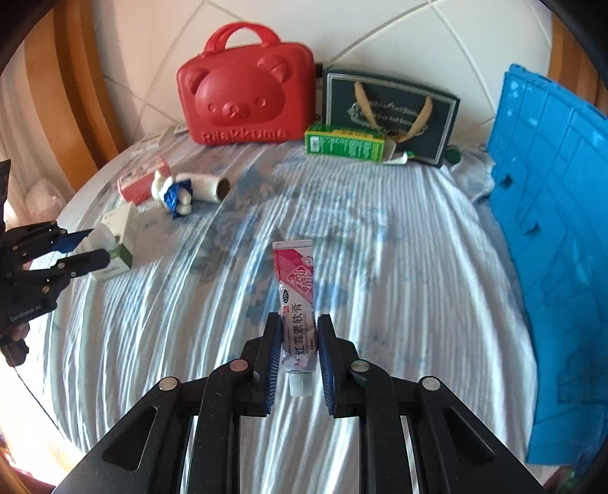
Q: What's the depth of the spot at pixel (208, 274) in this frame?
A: 28 centimeters
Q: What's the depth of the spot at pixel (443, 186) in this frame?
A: 39 centimeters
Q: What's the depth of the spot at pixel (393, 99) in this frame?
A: 35 centimeters
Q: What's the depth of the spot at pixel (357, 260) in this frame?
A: 29 centimeters
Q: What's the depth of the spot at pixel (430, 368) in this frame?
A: 20 centimeters
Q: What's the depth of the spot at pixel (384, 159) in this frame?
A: 42 centimeters
